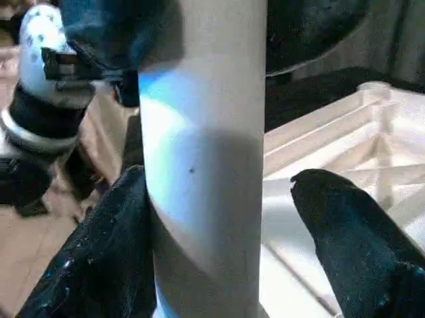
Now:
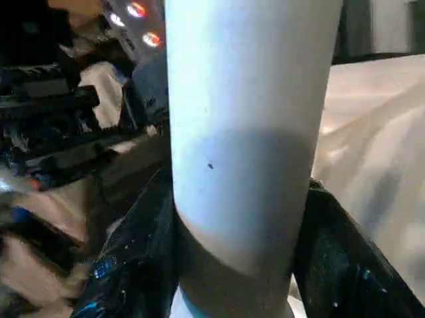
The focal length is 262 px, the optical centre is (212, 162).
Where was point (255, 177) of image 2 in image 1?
moved
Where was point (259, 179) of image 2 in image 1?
moved
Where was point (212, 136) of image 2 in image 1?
moved
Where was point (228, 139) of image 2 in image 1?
moved
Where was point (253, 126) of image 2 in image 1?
moved
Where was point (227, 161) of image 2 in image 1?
moved
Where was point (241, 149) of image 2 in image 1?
moved
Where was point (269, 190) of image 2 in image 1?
moved
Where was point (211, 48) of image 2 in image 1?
moved
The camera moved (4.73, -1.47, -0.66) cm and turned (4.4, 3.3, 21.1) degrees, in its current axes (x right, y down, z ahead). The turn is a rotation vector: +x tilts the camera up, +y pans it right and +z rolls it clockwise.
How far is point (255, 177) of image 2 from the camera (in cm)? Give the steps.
In image 1: it moved, so can't triangulate
Depth by eye ≈ 6.5 cm
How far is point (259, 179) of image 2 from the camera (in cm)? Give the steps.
In image 1: it moved, so can't triangulate
Depth by eye ≈ 6.5 cm
